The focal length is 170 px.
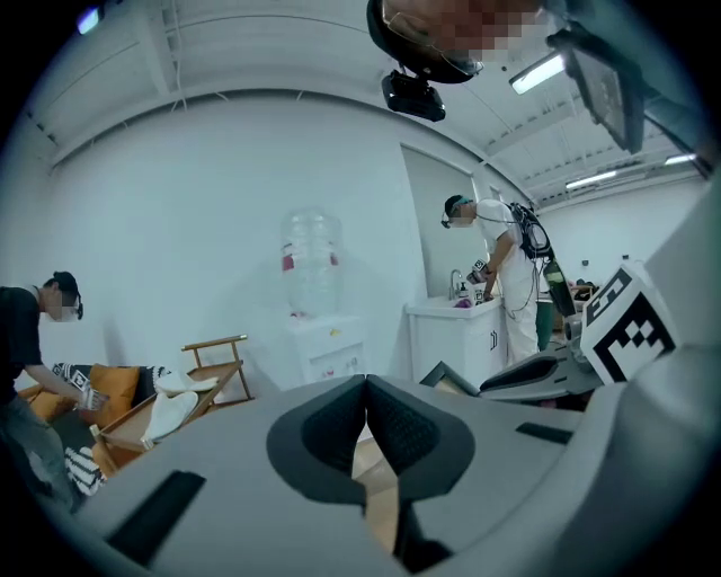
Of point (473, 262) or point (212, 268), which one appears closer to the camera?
point (212, 268)

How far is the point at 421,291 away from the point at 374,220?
2.165 ft

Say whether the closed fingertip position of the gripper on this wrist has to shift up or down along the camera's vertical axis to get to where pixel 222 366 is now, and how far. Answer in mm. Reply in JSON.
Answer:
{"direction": "down", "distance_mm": 327}

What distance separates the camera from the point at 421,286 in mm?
1320

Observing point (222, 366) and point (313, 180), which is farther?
point (313, 180)

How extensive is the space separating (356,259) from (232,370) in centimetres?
92.4

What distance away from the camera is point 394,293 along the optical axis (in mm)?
1209

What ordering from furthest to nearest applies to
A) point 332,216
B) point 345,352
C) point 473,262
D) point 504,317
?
point 473,262 > point 504,317 > point 332,216 > point 345,352

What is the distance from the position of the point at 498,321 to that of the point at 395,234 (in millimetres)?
965

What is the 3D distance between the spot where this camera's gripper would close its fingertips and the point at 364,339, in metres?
0.611

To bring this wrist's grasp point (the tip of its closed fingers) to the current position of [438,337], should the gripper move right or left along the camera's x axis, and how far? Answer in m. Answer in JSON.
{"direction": "right", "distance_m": 0.469}

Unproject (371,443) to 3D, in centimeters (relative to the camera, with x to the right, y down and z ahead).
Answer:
(3.1, 52.0, 45.6)

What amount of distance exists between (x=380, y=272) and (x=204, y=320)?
1131 mm

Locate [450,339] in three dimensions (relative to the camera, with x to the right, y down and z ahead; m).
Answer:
(0.511, 0.295, 0.906)

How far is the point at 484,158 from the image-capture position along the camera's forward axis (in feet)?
5.971

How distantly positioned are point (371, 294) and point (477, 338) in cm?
70.7

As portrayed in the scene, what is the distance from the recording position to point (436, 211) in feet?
5.142

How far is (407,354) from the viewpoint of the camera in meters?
1.220

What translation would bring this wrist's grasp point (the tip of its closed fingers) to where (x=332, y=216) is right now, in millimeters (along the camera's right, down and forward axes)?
(-140, -382, 624)

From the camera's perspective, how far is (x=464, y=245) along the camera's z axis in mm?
1743

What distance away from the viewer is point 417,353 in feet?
3.855

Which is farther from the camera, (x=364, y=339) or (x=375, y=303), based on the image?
(x=375, y=303)

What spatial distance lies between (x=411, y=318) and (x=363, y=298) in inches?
15.34

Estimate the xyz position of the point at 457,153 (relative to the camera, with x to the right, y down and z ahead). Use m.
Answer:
(1.338, -1.892, 1.821)

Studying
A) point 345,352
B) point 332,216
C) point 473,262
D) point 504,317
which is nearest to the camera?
point 345,352

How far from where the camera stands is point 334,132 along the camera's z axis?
3.583 ft

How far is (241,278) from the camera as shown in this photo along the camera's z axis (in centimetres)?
84.1
